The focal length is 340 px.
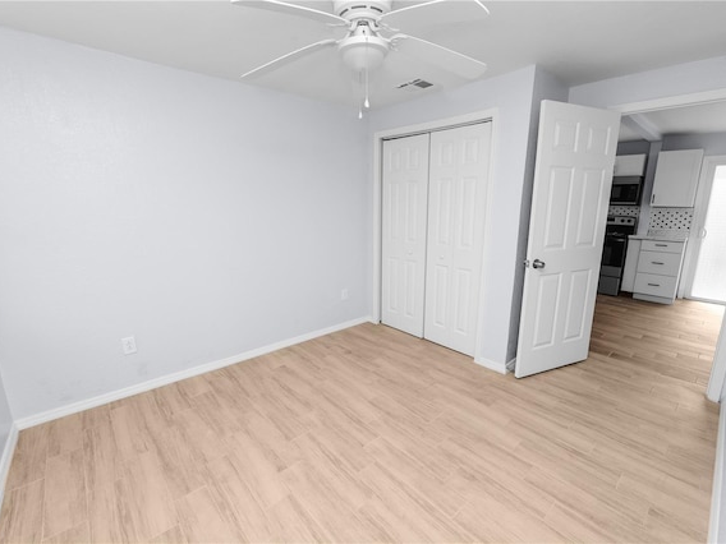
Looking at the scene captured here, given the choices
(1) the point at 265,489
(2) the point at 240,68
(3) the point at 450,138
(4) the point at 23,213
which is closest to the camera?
(1) the point at 265,489

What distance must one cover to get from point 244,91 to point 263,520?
9.59 feet

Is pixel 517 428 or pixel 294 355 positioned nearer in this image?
pixel 517 428

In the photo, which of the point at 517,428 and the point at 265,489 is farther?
the point at 517,428

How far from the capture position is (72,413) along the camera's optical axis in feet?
7.78

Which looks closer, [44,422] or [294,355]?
[44,422]

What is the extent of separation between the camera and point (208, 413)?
2.37 metres

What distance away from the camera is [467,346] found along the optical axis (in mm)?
3165

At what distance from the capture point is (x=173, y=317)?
2.71 m

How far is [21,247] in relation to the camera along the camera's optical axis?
210 cm

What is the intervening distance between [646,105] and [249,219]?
318 cm

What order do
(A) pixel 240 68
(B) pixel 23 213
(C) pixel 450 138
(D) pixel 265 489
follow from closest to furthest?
(D) pixel 265 489, (B) pixel 23 213, (A) pixel 240 68, (C) pixel 450 138

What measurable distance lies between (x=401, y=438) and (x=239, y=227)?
2.08 metres

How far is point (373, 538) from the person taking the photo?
58.1 inches

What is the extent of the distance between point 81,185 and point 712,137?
7.11 meters

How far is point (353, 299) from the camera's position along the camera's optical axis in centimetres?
392

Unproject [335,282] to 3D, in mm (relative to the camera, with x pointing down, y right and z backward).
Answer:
(118, -293, -3709)

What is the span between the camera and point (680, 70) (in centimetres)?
224

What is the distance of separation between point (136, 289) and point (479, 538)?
2613 mm

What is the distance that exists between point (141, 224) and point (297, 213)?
125 centimetres

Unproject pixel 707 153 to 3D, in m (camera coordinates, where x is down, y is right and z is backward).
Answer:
(-1.64, 4.78, -4.57)

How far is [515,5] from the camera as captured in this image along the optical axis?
1620mm

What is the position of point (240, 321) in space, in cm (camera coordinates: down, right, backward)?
(44, -109, -307)
